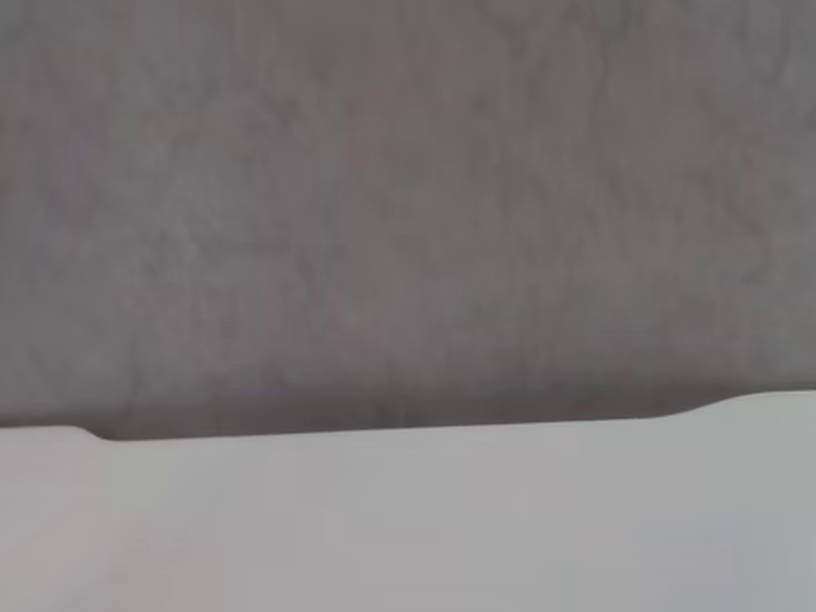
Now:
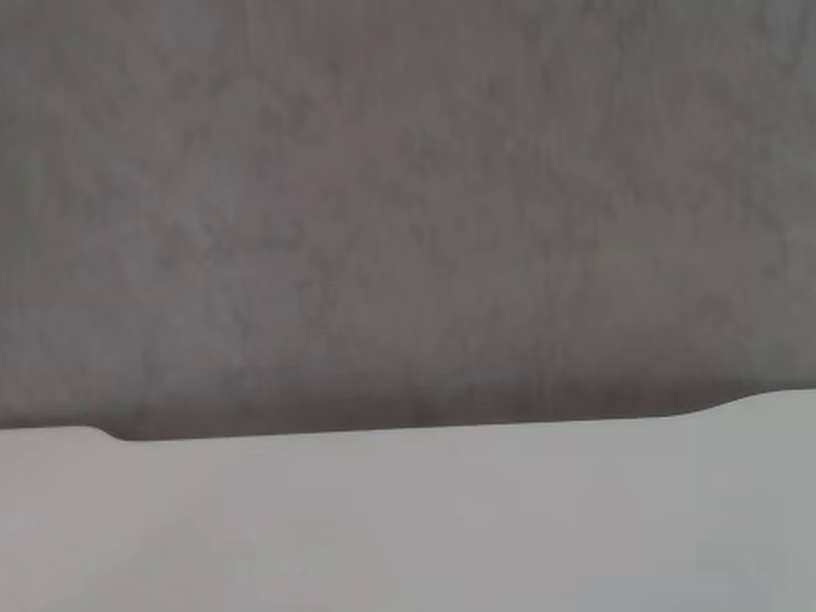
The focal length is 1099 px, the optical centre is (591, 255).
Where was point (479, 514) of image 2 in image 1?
[465, 518]
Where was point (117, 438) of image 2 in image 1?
[102, 437]
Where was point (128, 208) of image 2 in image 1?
[114, 213]
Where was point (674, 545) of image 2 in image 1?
[657, 549]
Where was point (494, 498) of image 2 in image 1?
[479, 502]
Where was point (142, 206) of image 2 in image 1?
[129, 212]
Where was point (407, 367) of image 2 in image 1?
[392, 371]
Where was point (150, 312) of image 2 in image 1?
[136, 317]
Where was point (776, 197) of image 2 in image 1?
[758, 204]
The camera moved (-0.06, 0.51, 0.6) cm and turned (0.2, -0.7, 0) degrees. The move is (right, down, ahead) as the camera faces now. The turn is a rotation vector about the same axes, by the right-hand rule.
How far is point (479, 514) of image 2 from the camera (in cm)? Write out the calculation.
Match in image 1: (465, 518)
Lens distortion: small
Without the rotation = (465, 518) rotated by (-0.2, 0.7, 0) degrees = (478, 522)
Shift in y = 522 - 514 = 8 px, too small to triangulate
Depth ≈ 48.9 cm
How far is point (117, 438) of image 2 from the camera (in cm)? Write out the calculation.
Match in image 1: (102, 437)
Lens distortion: small
Without the rotation = (102, 437) rotated by (-0.2, 0.7, 0) degrees = (118, 440)
Shift in y = 440 - 438 = 2 px, too small to triangulate
Depth ≈ 65.6 cm
